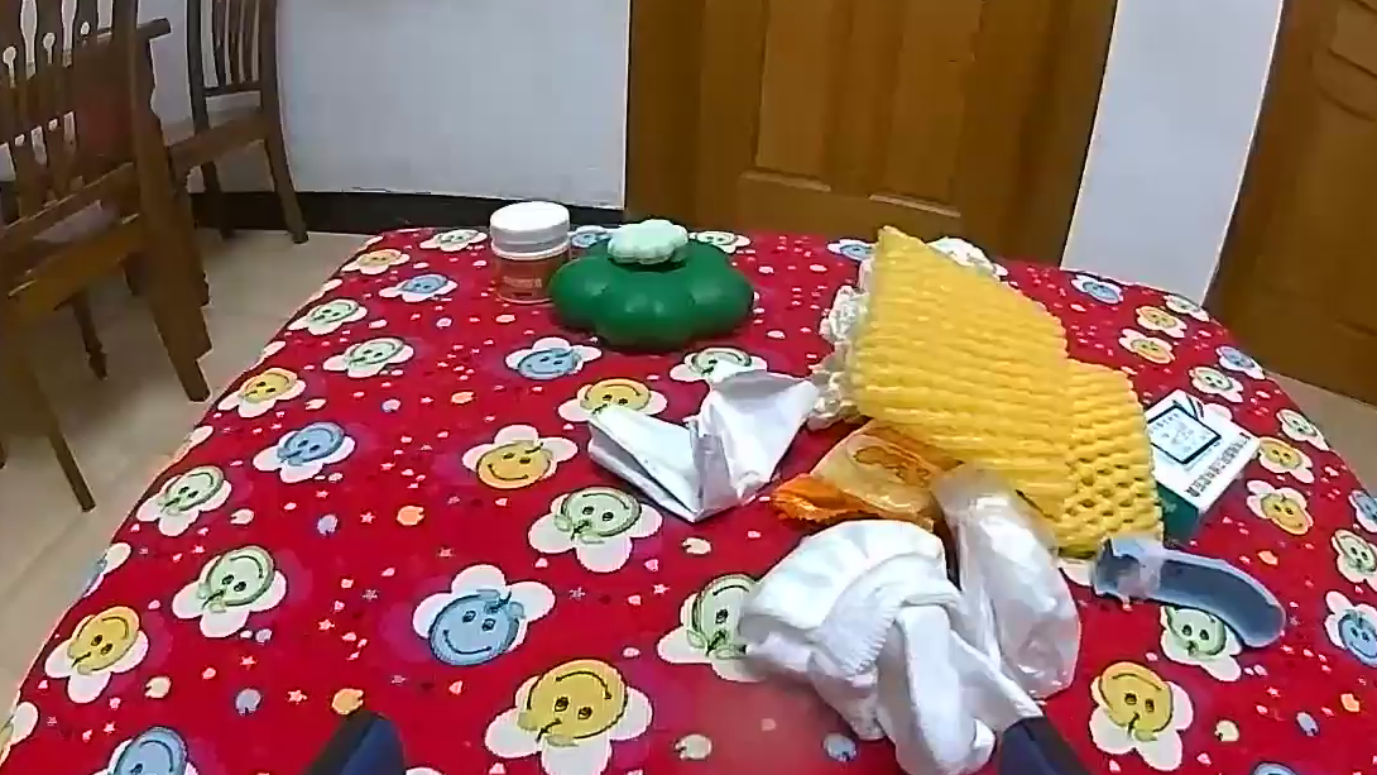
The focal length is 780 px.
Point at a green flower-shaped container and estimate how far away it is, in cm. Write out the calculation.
Location: (682, 299)
Opposite edges: (553, 305), (752, 289)
Size in the image = sqrt((752 - 553)**2 + (305 - 289)**2) = 200 px
True size ~ 9.3 cm
Distance = focal length * true size / size in the image = 780 * 9.3 / 200 = 36.3 cm
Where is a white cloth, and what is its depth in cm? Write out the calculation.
Location: (864, 613)
Opposite edges: (836, 711), (959, 590)
Size in the image = sqrt((959 - 836)**2 + (711 - 590)**2) = 173 px
True size ~ 4.2 cm
Distance = focal length * true size / size in the image = 780 * 4.2 / 173 = 18.9 cm
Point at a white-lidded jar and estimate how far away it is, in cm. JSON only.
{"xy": [535, 230], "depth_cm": 35.4}
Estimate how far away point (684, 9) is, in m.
1.47
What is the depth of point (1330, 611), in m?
0.23
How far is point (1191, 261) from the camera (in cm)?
138.1
